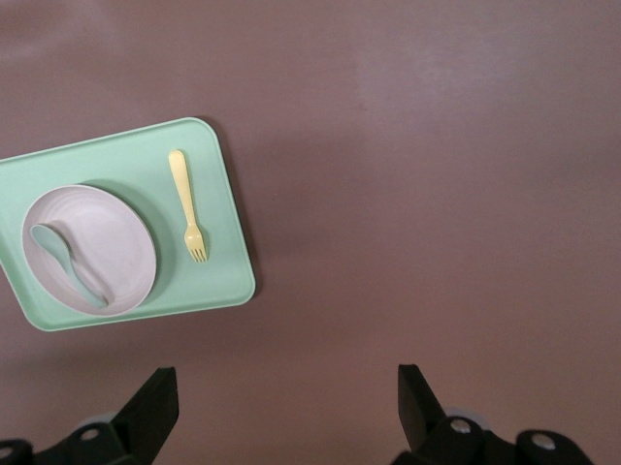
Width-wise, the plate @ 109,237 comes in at 0.198 meters.
